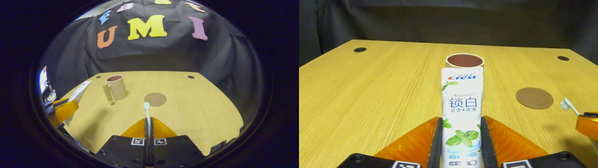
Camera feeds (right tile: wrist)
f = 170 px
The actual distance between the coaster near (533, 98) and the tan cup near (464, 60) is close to 18.1 centimeters.
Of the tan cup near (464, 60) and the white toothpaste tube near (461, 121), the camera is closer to the white toothpaste tube.
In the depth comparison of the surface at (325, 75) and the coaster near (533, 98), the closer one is the coaster near (533, 98).
